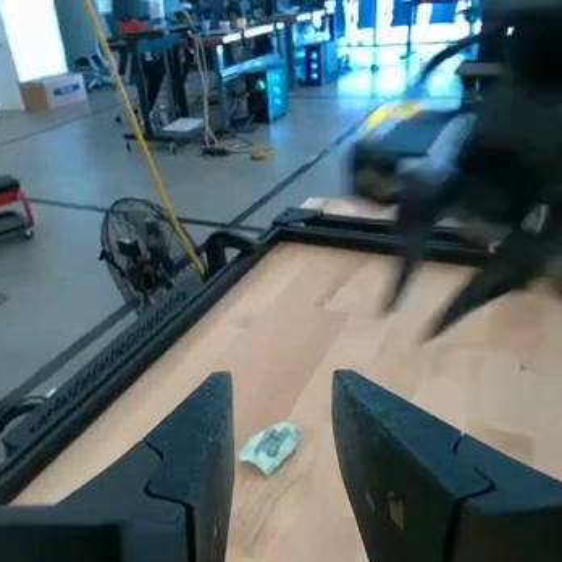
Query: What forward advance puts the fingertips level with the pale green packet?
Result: Around 26 cm forward.
